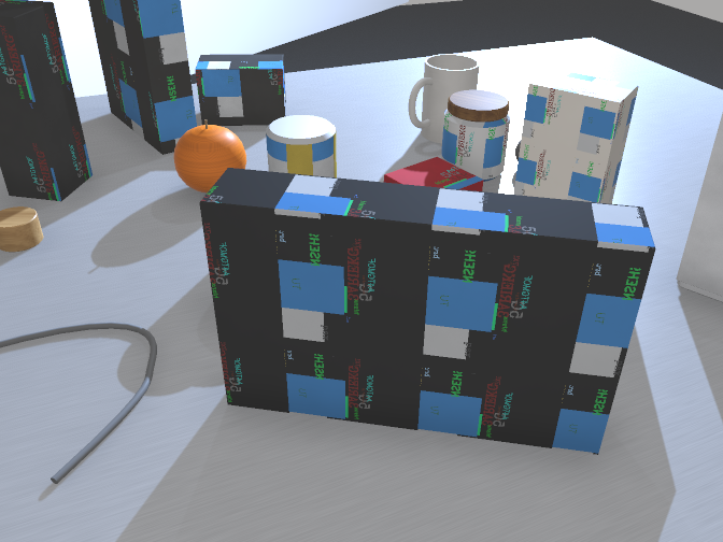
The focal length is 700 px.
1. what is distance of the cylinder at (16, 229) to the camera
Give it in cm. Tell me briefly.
Close to 72.7 cm.
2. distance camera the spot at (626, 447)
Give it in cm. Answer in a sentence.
It's about 51.6 cm away.
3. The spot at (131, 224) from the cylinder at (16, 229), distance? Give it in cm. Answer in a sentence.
That's roughly 11.4 cm.
